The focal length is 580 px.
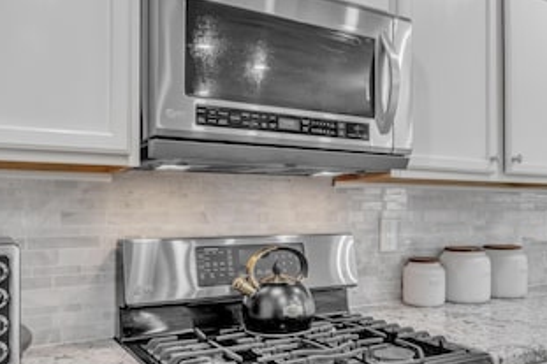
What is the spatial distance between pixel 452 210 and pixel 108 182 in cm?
149

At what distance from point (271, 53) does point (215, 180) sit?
49cm

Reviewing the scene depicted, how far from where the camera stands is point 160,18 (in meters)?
1.43

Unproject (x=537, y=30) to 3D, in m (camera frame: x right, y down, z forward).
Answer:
(1.06, -0.60, 2.31)

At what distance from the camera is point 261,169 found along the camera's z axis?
1.82m

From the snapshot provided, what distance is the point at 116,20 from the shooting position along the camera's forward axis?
1426mm

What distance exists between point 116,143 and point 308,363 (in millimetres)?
700

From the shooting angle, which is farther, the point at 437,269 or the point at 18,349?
the point at 437,269

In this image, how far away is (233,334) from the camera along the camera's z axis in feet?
5.47

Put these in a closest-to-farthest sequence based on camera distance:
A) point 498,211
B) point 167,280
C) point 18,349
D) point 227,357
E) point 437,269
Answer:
point 18,349
point 227,357
point 167,280
point 437,269
point 498,211

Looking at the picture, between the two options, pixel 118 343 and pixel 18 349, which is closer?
pixel 18 349

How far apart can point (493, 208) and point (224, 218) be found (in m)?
1.39

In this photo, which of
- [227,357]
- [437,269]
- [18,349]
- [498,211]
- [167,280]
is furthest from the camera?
[498,211]

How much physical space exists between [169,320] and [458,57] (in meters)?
1.34

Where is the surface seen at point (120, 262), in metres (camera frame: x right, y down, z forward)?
(-0.44, 0.24, 1.69)

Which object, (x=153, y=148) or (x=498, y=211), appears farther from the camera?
(x=498, y=211)

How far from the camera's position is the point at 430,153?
1979 millimetres

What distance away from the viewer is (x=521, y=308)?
7.19 feet

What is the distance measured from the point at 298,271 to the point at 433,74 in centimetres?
83

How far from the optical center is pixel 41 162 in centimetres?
137

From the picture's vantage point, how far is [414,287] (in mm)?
2201

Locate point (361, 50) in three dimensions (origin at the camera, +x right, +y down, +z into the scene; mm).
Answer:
(262, -388, 1722)

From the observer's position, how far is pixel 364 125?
171cm
